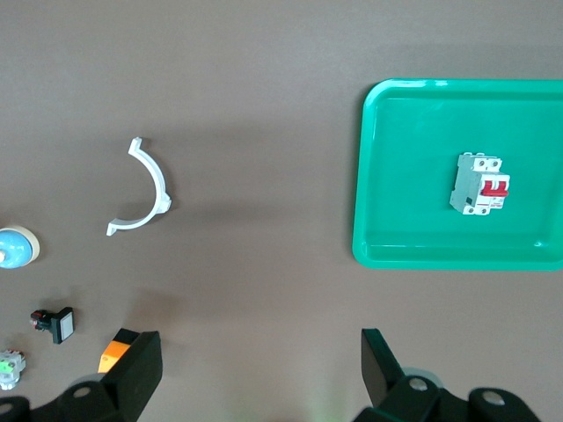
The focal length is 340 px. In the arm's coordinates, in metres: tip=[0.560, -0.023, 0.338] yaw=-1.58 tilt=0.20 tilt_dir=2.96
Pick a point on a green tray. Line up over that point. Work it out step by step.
Green tray: pixel (419, 122)
Going straight down, the gripper lands at: (281, 180)
Gap right in the image ≈ 0.188 m
Gap up in the image ≈ 0.080 m
Image right, in the arm's axes = (cos(yaw), sin(yaw)) = (cos(-1.58), sin(-1.58)) = (-0.009, -1.000)
Image up, in the arm's axes = (-sin(yaw), cos(yaw)) = (1.000, -0.009)
Move = gap right × image right + gap up × image up = 0.188 × (-0.009, -1.000) + 0.080 × (1.000, -0.009) = (0.078, -0.189) m
Target = tip + move = (0.560, -0.023) + (0.078, -0.189) = (0.638, -0.212) m
Distance to move = √(0.078² + (-0.189)²) = 0.204 m
Lined up before the move (within 0.02 m)? 0.204 ≥ 0.02, so no
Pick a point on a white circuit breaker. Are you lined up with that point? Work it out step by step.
White circuit breaker: pixel (479, 192)
Going straight down, the gripper lands at: (281, 180)
Gap right in the image ≈ 0.250 m
Gap up in the image ≈ -0.003 m
Image right, in the arm's axes = (cos(yaw), sin(yaw)) = (cos(-1.58), sin(-1.58)) = (-0.009, -1.000)
Image up, in the arm's axes = (-sin(yaw), cos(yaw)) = (1.000, -0.009)
Move = gap right × image right + gap up × image up = 0.250 × (-0.009, -1.000) + (-0.003) × (1.000, -0.009) = (-0.005, -0.250) m
Target = tip + move = (0.560, -0.023) + (-0.005, -0.250) = (0.555, -0.273) m
Distance to move = √((-0.005)² + (-0.250)²) = 0.250 m
Lined up (within 0.02 m)? 0.250 ≥ 0.02, so no
